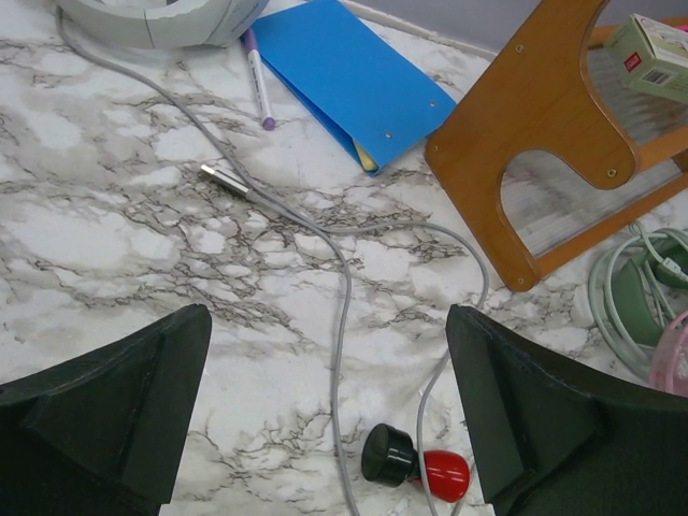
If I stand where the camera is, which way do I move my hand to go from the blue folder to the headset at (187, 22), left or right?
left

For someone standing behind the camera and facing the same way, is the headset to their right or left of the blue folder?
left

